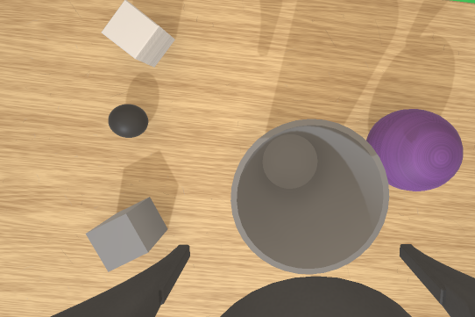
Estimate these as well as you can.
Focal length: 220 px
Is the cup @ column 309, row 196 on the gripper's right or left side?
Right
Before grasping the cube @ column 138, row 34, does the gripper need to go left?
Yep
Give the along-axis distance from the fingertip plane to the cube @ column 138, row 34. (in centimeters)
6.3 cm
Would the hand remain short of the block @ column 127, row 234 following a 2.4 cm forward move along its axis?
Yep
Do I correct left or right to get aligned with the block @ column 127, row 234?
Left
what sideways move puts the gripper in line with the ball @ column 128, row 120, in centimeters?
12.3 cm left
